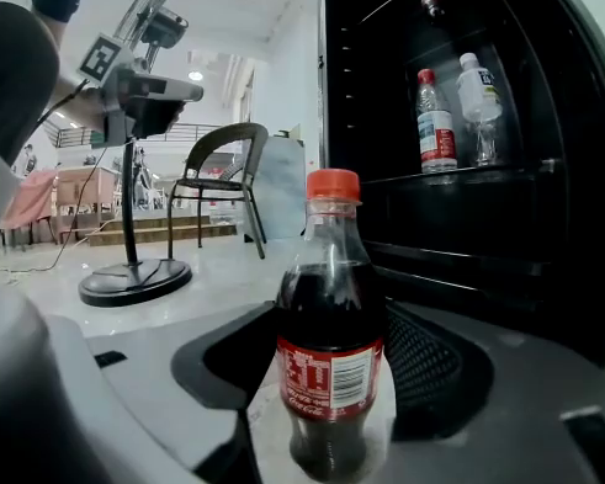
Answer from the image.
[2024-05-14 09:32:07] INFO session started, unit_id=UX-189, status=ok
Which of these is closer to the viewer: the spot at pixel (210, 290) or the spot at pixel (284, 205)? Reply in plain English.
The spot at pixel (210, 290) is closest.
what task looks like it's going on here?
it looks like a gripper is picking up or placing a bottle by a black shelved unit.
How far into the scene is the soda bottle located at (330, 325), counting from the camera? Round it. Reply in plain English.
8 cm from the camera.
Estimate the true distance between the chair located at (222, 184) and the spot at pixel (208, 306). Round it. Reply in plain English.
I get 62 cm.
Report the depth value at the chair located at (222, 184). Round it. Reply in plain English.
The depth is 86 cm.
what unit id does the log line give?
UX-189
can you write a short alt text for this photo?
a wrist-level view of a dark drink bottle with a red cap, with a bright room on one side and a black shelved unit on the other.
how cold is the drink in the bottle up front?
can't tell from a photo
